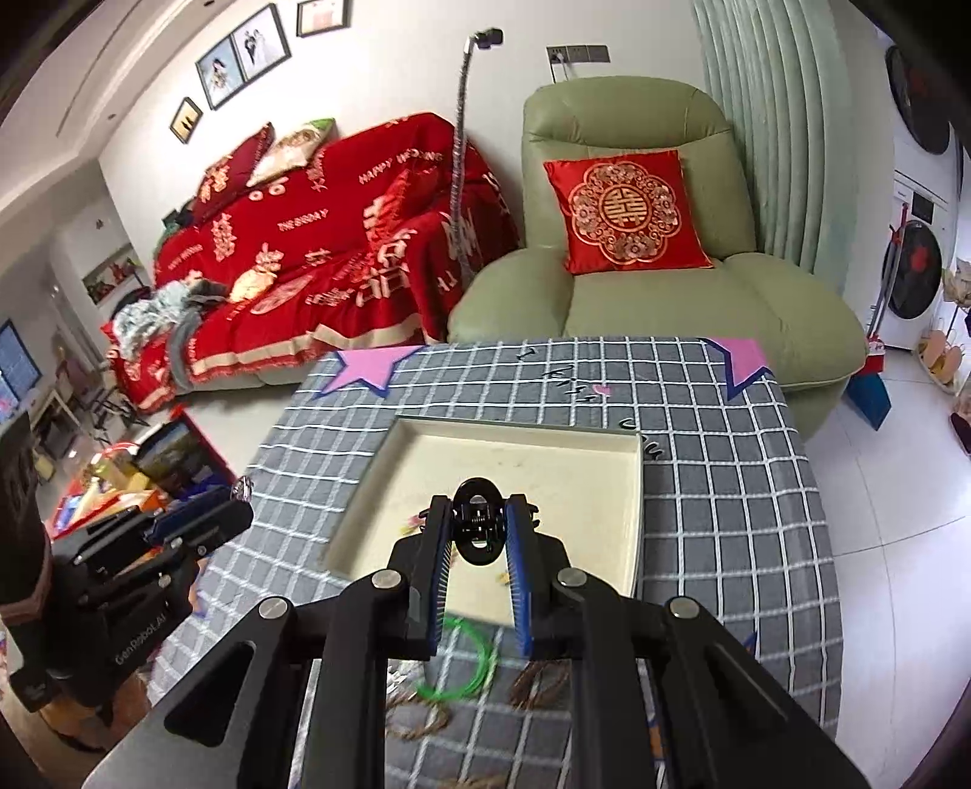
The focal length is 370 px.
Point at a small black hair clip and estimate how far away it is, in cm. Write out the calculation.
Pixel: (479, 530)
Edge pixels: (479, 477), (479, 565)
Apparent span = 565 − 477 = 88 px
Physical span ≈ 2.9 cm
Depth = focal length × physical span / apparent span = 370 × 2.9 / 88 = 12.2 cm
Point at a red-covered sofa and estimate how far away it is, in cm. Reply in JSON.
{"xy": [340, 255], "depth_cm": 146.0}
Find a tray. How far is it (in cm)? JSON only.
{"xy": [613, 485], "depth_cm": 35.7}
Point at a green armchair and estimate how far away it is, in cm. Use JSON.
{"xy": [638, 291], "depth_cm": 78.8}
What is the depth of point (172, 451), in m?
0.59
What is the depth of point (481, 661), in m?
0.26
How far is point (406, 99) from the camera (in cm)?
122.0
